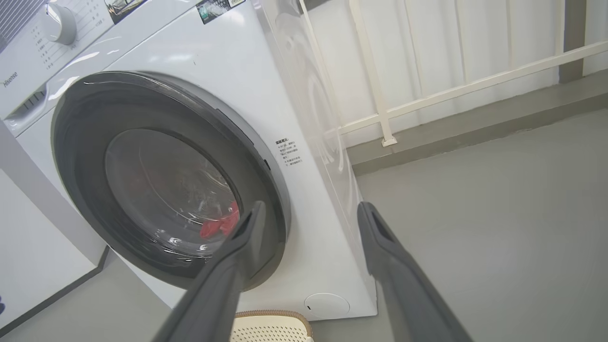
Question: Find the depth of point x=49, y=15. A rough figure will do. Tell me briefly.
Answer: Looks like 32 cm.

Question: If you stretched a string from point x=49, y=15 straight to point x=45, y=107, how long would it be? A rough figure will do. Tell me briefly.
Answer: Looks like 17 cm.

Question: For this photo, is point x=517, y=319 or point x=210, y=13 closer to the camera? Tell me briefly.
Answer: point x=210, y=13

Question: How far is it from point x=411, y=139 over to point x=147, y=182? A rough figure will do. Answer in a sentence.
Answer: It comes to 115 cm.

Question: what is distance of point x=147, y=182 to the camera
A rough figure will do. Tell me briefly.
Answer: Maybe 54 cm.

